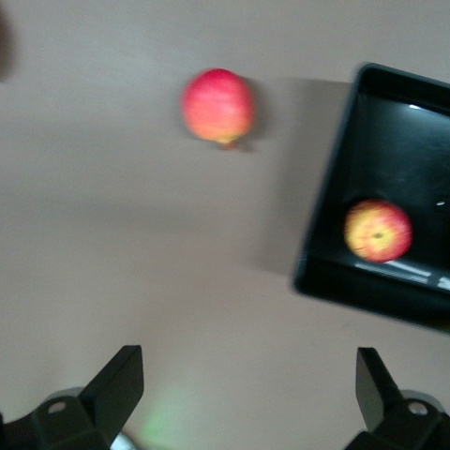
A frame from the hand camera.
Sideways adjustment for the box @ <411, 149>? Give it in centimeters. Right: 17.8 centimeters.
In the robot's wrist image, does the tool tip move up or down to aim at the box @ <411, 149>? Up.
Teleop check — nudging the hand 60 centimeters forward, would it still be short of the box @ <411, 149>? Reply YES or NO. NO.
